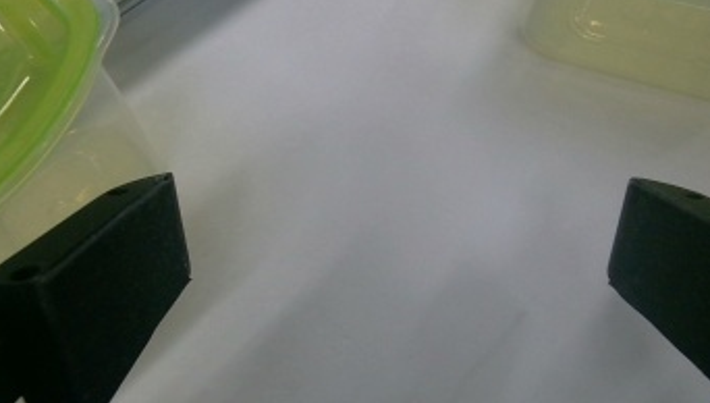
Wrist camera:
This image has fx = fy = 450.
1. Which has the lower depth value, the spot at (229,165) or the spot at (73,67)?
The spot at (73,67).
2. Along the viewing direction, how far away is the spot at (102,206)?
8.1 centimetres.
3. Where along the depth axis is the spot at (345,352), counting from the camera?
12.2 centimetres.
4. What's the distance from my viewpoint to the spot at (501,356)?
11.6 centimetres.
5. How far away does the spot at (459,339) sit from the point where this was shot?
11.9 centimetres.
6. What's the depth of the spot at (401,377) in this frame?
11.7 centimetres.
